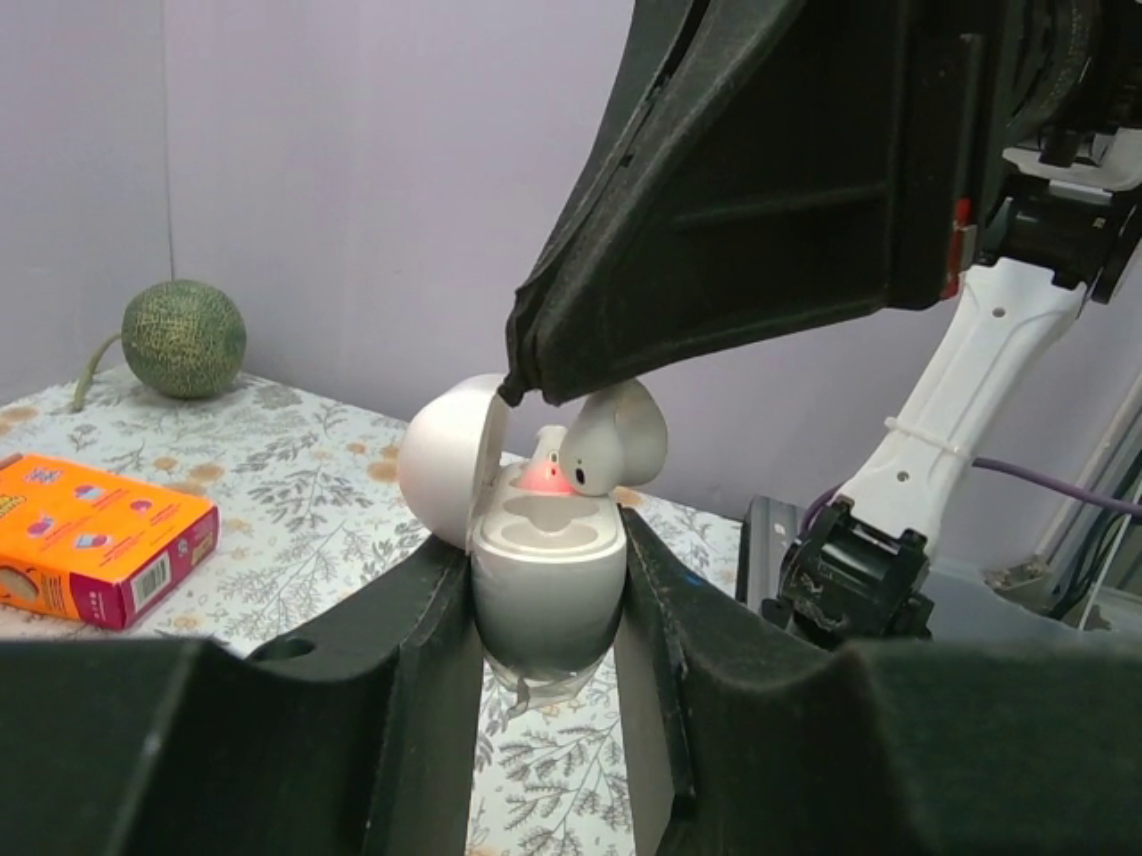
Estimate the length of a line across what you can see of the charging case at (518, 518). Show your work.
Physical size ~ 5.0 cm
Edge pixels: (453, 389), (595, 667)
Size in pixels = sqrt((595 - 453)**2 + (667 - 389)**2) = 312 px
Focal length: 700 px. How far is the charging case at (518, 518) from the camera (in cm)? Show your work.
Distance from the camera = focal length * physical size / size in pixels = 700 * 5.0 / 312 = 11.2 cm
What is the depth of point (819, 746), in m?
0.034
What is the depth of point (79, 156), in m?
0.692
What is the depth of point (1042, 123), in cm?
20.0
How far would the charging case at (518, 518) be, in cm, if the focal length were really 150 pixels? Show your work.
Distance from the camera = focal length * physical size / size in pixels = 150 * 5.0 / 312 = 2.4 cm
